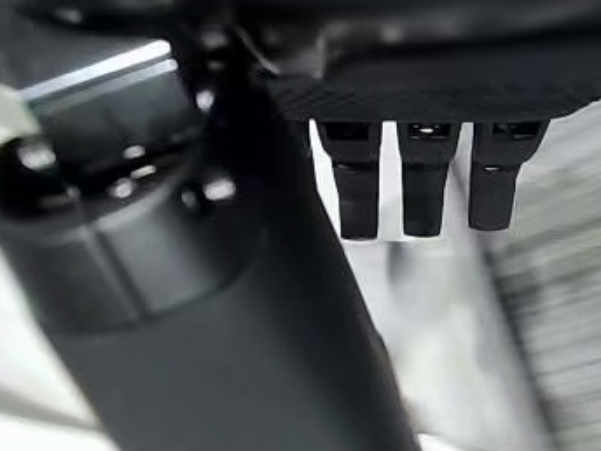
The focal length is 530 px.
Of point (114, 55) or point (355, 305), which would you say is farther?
point (355, 305)

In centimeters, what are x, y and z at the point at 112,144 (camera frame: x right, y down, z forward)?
(-2.2, -1.0, 6.7)

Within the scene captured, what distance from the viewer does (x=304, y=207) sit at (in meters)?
0.078

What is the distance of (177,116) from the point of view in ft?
0.212

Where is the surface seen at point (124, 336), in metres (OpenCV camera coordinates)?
(-0.022, 0.014, 0.071)

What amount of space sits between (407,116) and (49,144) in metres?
0.047

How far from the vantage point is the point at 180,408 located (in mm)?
77

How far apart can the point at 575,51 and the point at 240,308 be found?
0.166 ft

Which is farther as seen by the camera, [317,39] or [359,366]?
[359,366]

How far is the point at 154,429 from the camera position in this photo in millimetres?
79

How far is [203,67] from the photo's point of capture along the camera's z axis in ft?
0.213

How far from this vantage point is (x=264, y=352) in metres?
0.073

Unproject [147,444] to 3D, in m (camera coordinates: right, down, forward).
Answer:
(-0.022, 0.033, 0.081)

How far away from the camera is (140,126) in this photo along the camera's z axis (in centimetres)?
6.5

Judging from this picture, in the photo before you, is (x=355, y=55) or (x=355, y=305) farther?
(x=355, y=305)

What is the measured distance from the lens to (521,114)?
7.3 centimetres

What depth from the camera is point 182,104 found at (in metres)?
0.064

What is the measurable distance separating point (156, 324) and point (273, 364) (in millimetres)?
17

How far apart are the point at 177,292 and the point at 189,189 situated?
0.51 inches

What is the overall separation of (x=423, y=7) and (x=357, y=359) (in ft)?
0.175
